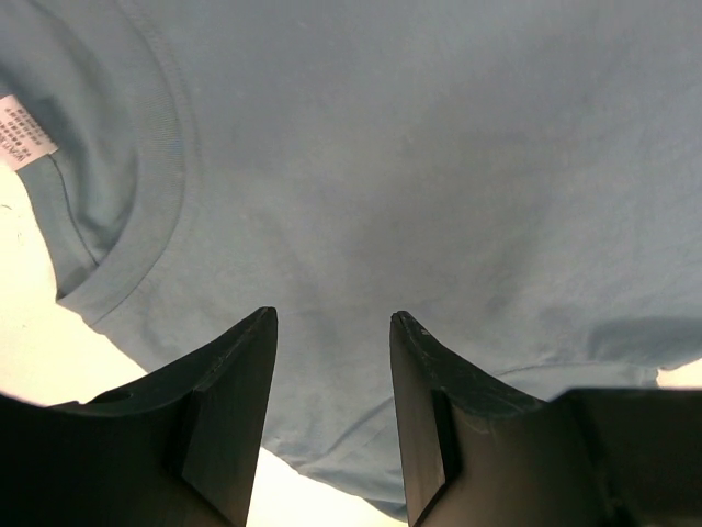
If the image's left-right axis were kept as is, which side of the white label at 24,130 would the collar at 142,187 be on: left or right?
1) right
2) left
Answer:
1) right
Suppose a light puff of air blows the collar at 142,187 slightly toward the camera's right. Do the collar at 142,187 and the white label at 24,130 end up closer together or further apart?
1) further apart
2) closer together
Answer:
1) further apart
